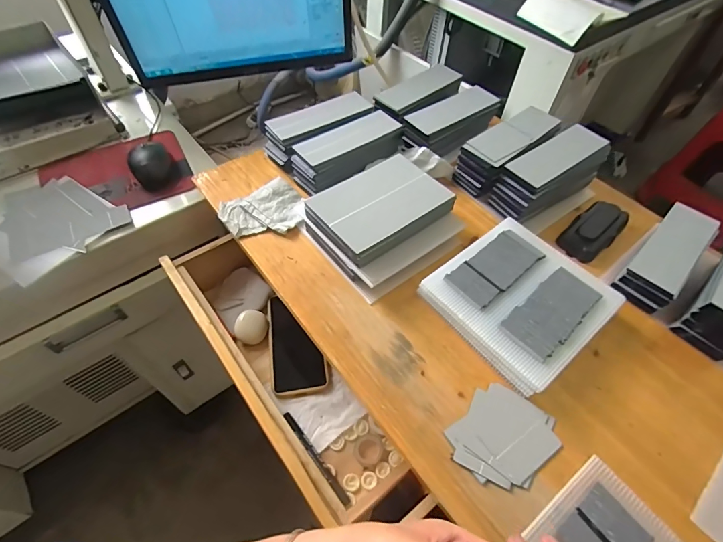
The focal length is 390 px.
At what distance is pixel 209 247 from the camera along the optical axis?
1.995 ft

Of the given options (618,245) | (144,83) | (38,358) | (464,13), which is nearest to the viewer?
(618,245)

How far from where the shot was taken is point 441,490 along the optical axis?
33.8 cm

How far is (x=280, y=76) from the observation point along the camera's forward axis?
171.1cm

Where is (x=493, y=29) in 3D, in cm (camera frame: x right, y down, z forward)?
(41.3, -75.8, 122.9)

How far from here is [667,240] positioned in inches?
18.57

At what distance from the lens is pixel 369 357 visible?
41.0 centimetres

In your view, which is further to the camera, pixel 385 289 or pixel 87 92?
pixel 87 92

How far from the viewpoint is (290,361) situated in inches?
24.08

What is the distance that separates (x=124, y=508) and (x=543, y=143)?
129.9cm

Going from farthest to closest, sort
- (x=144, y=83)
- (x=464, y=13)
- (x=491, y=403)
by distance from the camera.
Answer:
(x=464, y=13) → (x=144, y=83) → (x=491, y=403)

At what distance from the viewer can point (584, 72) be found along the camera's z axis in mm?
1146

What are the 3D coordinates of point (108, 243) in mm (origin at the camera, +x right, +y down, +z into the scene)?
(-369, -40, 570)

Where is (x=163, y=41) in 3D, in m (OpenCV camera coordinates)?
(-0.372, -0.432, 0.735)

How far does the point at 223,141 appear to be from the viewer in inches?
73.38

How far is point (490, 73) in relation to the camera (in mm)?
1667

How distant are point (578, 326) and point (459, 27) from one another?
61.70 inches

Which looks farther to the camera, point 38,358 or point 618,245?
point 38,358

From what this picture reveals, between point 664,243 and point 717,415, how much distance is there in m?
0.195

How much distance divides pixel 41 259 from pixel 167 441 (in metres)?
0.761

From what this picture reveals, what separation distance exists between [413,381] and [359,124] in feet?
1.210

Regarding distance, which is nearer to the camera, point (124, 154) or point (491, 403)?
point (491, 403)

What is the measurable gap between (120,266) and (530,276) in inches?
23.23
